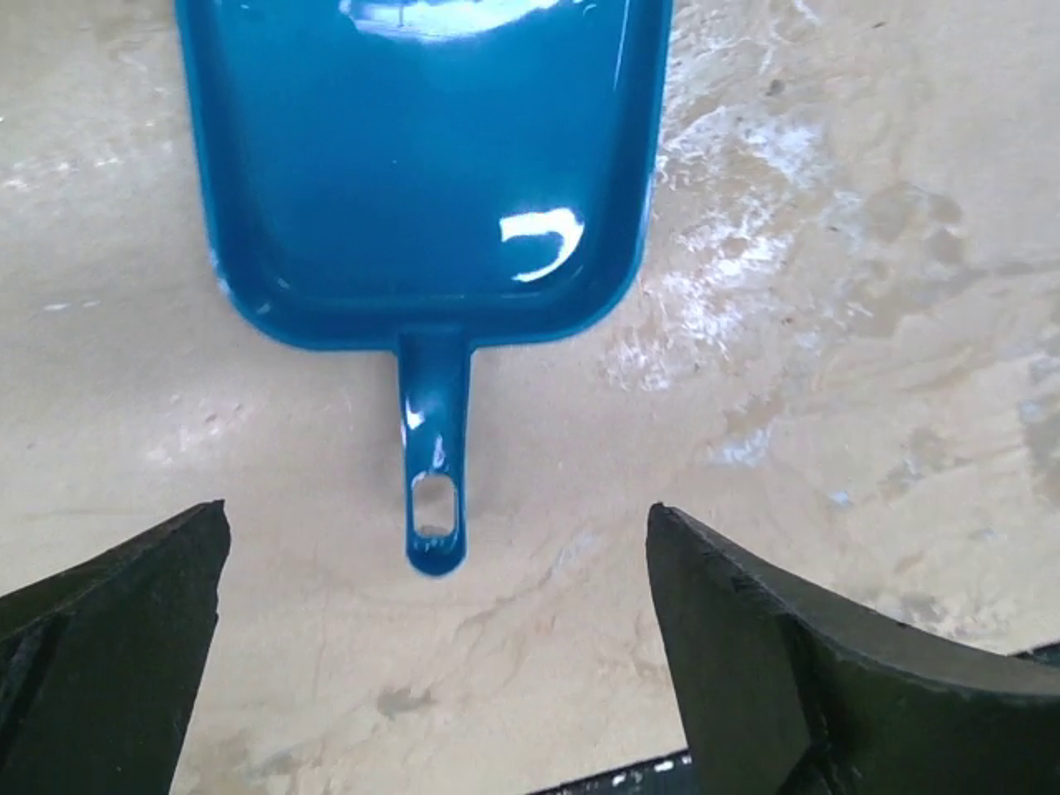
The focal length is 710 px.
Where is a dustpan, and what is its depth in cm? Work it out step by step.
Pixel: (424, 166)
Opposite edges: (224, 288), (628, 288)
Span in the image = 628 − 224 = 404 px
Actual span ≈ 11.7 cm
Distance = focal length × actual span / span in the image = 710 × 11.7 / 404 = 20.6 cm
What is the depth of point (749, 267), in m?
0.225
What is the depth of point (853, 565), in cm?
27.9
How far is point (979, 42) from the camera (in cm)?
20.7
